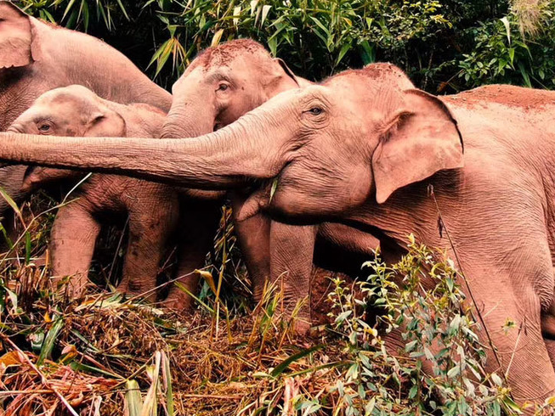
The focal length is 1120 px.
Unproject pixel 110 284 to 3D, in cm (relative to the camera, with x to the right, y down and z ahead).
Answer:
(-92, 42, 623)

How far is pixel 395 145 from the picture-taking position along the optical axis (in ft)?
15.0

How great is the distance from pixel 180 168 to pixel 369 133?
0.86 meters

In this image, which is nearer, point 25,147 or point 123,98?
point 25,147

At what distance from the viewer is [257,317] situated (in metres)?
4.92

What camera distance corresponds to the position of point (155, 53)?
26.5 ft

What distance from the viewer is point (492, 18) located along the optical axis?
7.90 m

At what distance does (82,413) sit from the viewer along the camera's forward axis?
4.07 m

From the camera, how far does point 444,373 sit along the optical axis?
12.4ft

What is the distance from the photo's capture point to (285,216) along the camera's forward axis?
455 centimetres

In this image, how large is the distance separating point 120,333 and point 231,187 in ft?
2.64

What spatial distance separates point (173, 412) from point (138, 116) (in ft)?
8.69

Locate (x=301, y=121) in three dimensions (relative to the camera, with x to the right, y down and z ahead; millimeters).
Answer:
(97, -352, 4551)

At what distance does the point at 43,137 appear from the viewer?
13.3ft

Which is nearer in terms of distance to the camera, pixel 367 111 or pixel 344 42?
pixel 367 111

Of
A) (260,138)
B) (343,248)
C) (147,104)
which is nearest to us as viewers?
(260,138)

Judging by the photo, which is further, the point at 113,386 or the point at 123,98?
the point at 123,98

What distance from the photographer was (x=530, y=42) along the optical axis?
297 inches

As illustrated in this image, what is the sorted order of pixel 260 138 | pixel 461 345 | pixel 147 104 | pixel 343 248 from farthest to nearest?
pixel 147 104, pixel 343 248, pixel 260 138, pixel 461 345

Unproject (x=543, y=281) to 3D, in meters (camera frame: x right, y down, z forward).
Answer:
(1.12, 0.31, 4.66)

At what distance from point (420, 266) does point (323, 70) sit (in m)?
3.73

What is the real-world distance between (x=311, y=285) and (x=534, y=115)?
1.89 m

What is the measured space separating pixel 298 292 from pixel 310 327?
0.21 meters
